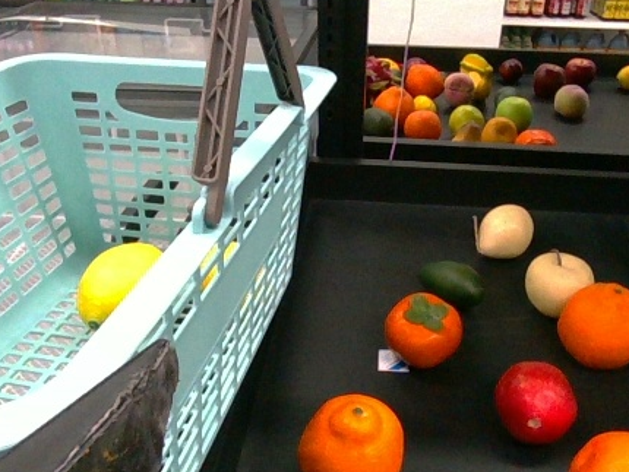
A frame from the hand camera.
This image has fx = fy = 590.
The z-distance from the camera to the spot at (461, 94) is 54.3 in.
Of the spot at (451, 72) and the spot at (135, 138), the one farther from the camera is the spot at (451, 72).
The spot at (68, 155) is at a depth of 21.1 in.
